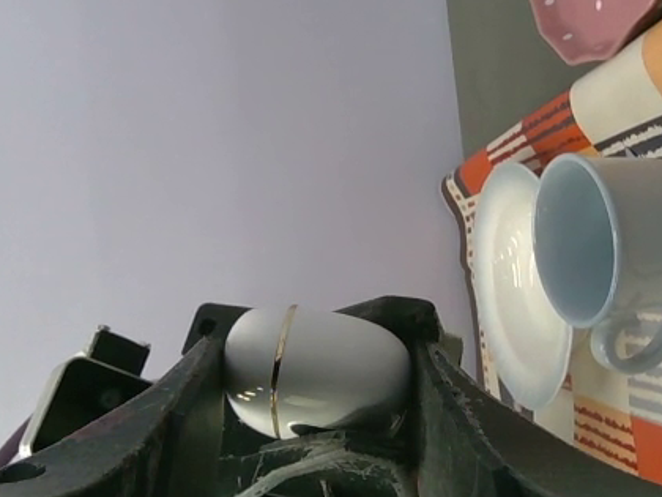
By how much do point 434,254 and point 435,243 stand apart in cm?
1.4

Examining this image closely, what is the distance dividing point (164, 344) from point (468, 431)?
713 mm

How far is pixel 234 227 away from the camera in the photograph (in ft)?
2.546

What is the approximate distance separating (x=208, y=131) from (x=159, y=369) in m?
0.301

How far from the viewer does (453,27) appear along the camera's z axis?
2.430 feet

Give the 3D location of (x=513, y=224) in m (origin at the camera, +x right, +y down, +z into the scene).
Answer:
(0.164, -0.021, 0.554)

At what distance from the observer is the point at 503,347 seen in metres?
0.579

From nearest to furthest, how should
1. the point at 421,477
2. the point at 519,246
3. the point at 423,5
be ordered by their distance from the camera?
the point at 421,477
the point at 519,246
the point at 423,5

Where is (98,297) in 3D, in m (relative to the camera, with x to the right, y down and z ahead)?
(-0.284, 0.060, 0.754)

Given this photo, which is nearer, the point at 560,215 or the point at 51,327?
the point at 560,215

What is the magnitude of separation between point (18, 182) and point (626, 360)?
2.310 feet

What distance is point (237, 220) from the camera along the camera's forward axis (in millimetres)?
777

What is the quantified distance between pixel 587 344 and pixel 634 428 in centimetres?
7.8

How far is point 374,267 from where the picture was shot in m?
0.792

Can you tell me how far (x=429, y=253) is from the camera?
80.1cm

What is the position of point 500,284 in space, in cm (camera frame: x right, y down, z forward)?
(16.3, 3.5, 59.0)

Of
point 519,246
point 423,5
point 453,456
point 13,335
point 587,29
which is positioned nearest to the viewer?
point 453,456

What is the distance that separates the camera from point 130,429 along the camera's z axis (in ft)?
0.294

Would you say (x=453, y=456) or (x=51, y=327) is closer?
(x=453, y=456)

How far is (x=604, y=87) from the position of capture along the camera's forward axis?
0.395 m

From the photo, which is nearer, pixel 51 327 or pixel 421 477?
pixel 421 477

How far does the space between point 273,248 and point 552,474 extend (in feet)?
2.347

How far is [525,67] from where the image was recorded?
1.818 ft
